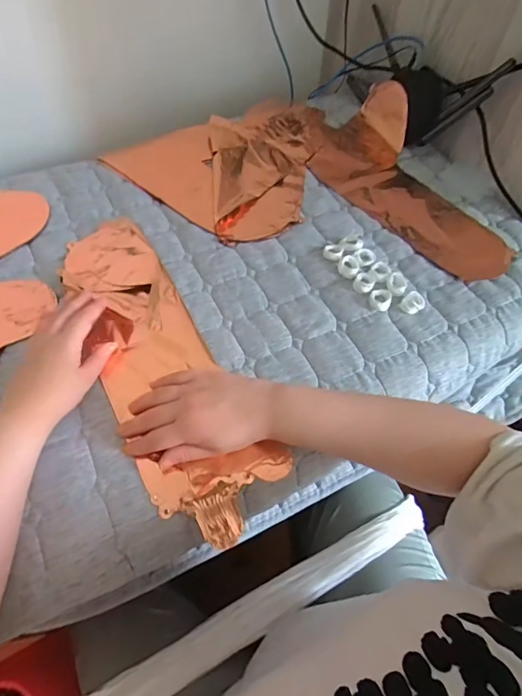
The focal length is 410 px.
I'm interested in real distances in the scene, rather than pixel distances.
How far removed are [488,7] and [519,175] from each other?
0.746 feet

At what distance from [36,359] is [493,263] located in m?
0.60

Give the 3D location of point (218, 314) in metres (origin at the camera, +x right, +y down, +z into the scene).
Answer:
(-0.055, -0.043, 0.533)

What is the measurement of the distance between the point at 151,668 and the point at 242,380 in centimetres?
39.1

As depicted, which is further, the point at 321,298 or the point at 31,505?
the point at 321,298

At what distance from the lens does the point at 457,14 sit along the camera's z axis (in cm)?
60.2

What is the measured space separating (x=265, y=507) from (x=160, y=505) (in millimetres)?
130

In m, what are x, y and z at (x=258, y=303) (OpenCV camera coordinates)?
(-0.004, -0.058, 0.542)

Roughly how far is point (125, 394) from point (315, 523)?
0.36 metres

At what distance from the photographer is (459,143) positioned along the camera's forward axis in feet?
2.14

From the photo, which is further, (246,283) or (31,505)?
(246,283)

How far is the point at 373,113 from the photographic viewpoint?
728 millimetres

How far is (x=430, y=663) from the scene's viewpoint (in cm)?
26.3

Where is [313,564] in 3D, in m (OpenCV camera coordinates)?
(0.072, 0.295, 0.564)

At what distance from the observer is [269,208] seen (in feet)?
2.07

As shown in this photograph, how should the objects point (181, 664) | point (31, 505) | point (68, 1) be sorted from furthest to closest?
1. point (68, 1)
2. point (181, 664)
3. point (31, 505)

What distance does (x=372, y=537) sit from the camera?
57.1 cm

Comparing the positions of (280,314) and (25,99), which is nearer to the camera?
(280,314)

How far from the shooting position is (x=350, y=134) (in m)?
0.75

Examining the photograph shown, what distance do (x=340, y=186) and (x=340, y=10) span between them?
0.35 metres

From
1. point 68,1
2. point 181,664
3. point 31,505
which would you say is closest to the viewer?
point 31,505

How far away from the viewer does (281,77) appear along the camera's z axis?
31.21 inches

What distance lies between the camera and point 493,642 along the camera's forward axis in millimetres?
244
